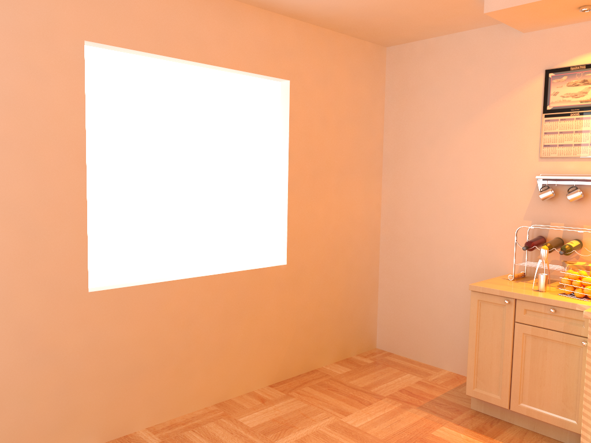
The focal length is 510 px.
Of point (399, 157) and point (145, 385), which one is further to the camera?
point (399, 157)

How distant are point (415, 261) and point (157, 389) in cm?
233

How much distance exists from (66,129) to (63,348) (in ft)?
3.85

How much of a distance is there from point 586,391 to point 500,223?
4.54 feet

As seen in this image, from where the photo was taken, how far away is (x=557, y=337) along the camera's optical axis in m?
2.98

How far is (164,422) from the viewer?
3221 millimetres

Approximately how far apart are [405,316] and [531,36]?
94.7 inches

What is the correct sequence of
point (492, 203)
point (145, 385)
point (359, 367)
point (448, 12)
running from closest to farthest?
point (145, 385) < point (448, 12) < point (492, 203) < point (359, 367)

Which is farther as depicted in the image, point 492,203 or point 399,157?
point 399,157

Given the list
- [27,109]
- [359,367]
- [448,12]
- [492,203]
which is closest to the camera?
[27,109]

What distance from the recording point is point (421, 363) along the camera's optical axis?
4336 millimetres

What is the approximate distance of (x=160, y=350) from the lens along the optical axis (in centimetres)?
317

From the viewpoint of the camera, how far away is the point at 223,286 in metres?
3.46

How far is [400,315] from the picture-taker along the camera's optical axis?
450 centimetres

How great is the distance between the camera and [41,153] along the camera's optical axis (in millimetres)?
2614

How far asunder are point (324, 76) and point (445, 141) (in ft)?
3.60

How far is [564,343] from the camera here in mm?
2958

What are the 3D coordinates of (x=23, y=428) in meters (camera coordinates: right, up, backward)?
(-1.41, -1.08, -2.66)

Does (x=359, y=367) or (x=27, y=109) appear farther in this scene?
(x=359, y=367)

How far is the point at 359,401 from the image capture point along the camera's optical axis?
3.58 metres

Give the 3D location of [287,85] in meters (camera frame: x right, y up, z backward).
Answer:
(-0.06, 1.00, -3.76)

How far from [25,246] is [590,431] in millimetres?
3124

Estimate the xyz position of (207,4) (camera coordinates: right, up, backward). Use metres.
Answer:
(-0.55, 1.36, -3.21)
